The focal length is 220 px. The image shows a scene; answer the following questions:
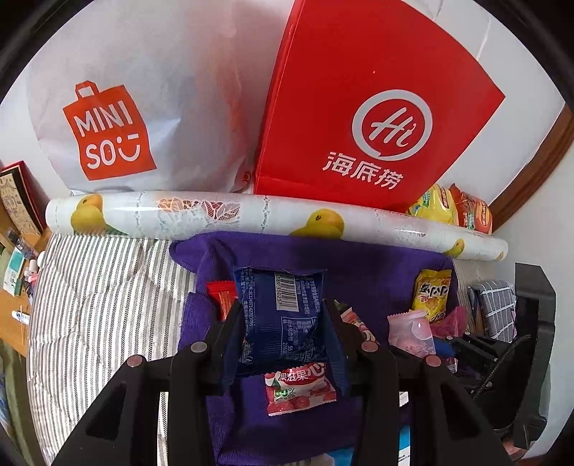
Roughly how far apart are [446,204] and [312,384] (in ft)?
1.264

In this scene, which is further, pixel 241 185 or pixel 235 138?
pixel 241 185

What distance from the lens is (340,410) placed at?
0.169m

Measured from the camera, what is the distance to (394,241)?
0.242 m

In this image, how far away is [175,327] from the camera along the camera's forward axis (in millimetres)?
185

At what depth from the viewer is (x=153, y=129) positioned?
130 millimetres

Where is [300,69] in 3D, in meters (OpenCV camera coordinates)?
(0.013, -0.135, 0.124)

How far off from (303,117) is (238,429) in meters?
0.271

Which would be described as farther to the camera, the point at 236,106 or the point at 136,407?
the point at 236,106

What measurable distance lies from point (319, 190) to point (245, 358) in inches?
8.02

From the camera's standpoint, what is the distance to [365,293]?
0.247m

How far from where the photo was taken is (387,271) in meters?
0.261

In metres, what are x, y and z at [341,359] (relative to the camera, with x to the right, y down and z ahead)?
(0.023, 0.043, 0.076)

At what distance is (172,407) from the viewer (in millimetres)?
45

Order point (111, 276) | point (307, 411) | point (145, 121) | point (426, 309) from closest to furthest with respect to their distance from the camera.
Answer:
point (145, 121)
point (307, 411)
point (111, 276)
point (426, 309)

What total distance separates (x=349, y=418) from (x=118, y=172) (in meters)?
0.327

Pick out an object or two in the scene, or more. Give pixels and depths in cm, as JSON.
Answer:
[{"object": "purple cloth", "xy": [370, 276], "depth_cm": 25.6}, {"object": "red-and-white packet", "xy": [300, 391], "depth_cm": 16.2}, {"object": "blue packet", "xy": [282, 315], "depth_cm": 10.6}]

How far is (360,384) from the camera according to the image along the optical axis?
0.204ft
